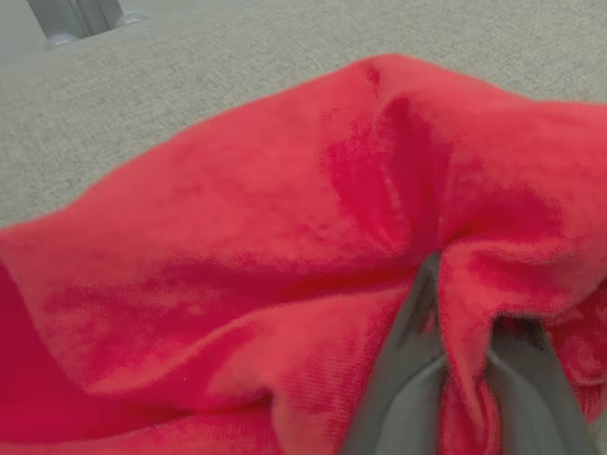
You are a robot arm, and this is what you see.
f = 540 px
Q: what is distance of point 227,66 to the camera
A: around 27.9 cm
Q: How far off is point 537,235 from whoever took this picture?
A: around 8.3 cm
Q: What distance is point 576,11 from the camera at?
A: around 28.9 cm
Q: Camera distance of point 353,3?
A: around 32.1 cm
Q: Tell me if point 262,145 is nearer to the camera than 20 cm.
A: yes
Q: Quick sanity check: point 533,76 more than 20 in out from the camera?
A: no
